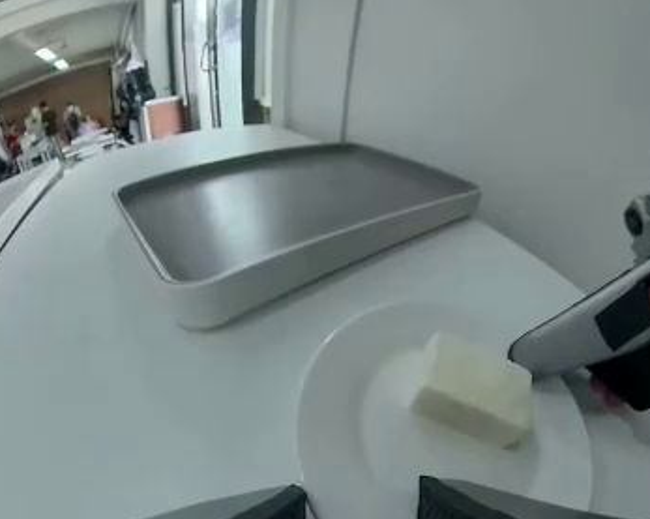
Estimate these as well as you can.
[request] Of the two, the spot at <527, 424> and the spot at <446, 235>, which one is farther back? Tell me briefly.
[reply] the spot at <446, 235>
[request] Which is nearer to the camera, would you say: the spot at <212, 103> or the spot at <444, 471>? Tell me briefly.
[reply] Should be the spot at <444, 471>.
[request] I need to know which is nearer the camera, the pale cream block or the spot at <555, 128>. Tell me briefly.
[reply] Closer: the pale cream block
